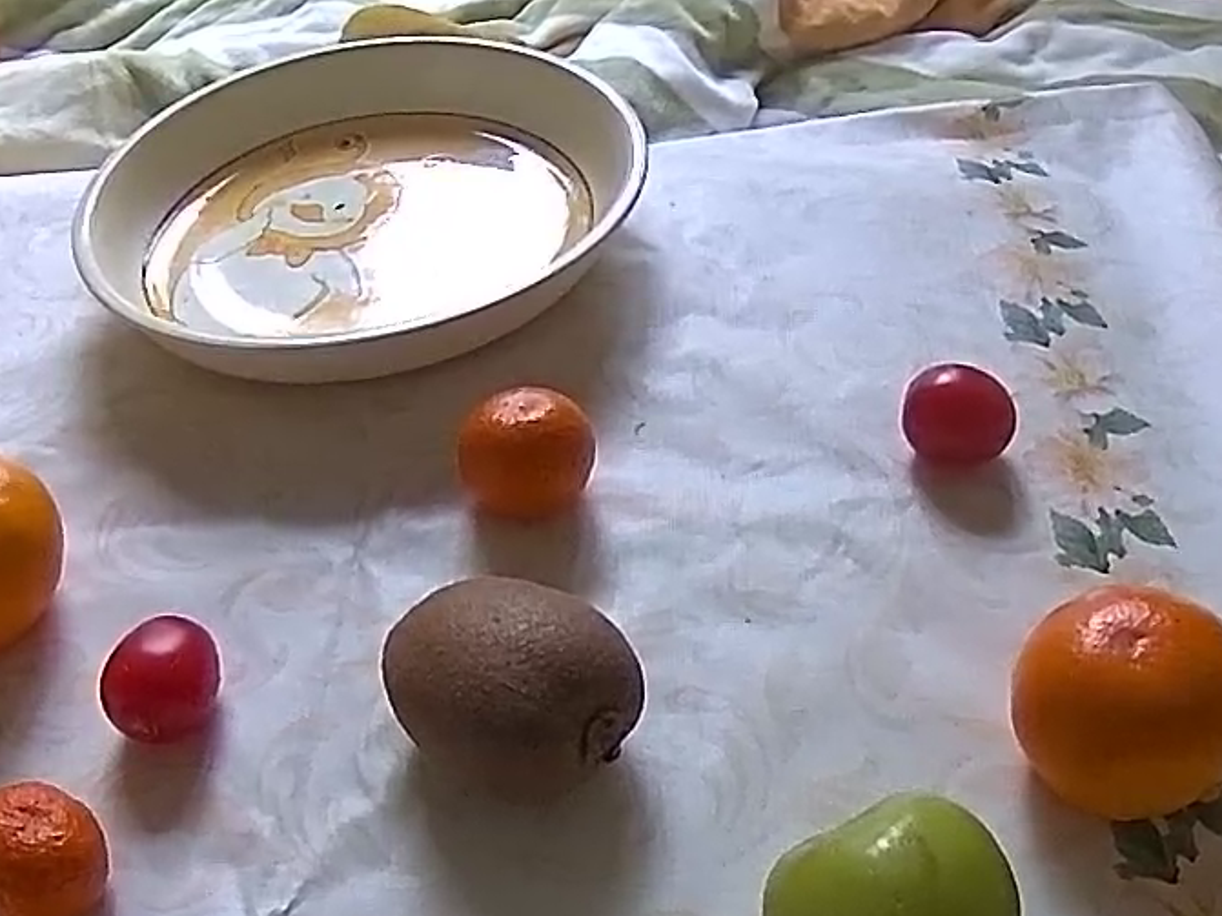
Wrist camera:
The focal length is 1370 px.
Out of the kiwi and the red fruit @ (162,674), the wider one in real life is the kiwi.
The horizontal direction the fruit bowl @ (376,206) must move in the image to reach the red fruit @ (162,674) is left.
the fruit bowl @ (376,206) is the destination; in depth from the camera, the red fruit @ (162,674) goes farther
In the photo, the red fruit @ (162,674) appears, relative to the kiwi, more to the left.
